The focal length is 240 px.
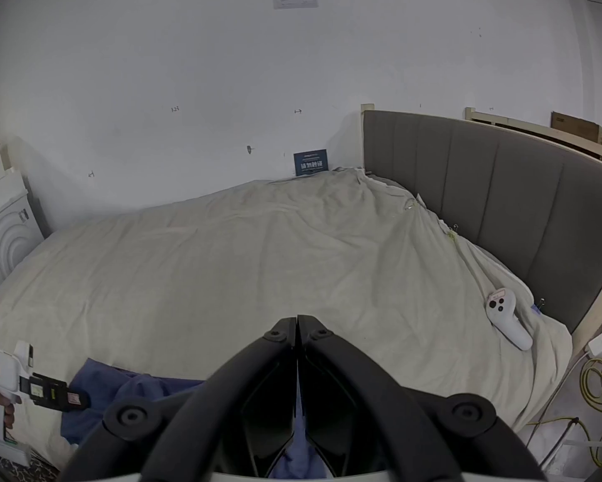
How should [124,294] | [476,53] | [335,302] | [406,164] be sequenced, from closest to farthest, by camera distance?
[335,302], [124,294], [406,164], [476,53]

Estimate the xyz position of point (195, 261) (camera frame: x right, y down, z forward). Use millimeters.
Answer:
(-293, 63, 614)

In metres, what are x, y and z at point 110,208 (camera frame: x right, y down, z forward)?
(-1.131, -0.162, 1.093)

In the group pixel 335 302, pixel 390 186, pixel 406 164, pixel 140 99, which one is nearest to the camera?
pixel 335 302

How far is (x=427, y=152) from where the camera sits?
606 mm

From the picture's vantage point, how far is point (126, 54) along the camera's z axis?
0.70m

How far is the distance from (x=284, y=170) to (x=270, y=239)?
2.103 ft

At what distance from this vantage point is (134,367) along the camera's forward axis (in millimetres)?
344

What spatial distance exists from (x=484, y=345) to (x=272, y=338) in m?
0.42

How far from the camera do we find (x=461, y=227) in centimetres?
52.0

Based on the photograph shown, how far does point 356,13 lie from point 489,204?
115.6 centimetres

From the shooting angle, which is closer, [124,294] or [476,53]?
[124,294]

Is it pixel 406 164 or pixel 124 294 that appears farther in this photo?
pixel 406 164

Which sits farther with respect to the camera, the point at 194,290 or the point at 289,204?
the point at 289,204

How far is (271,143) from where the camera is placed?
1.11m

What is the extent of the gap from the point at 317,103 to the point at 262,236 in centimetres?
78.7

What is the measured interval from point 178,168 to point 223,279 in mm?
833

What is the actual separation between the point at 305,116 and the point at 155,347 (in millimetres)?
1125

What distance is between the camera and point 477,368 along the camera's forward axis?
0.28m

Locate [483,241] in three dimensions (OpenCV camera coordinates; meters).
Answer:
(0.427, 0.012, 0.445)

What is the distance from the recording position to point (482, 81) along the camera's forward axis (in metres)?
1.05

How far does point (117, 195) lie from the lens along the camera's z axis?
1.07m

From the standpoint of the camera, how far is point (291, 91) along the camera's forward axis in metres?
0.99
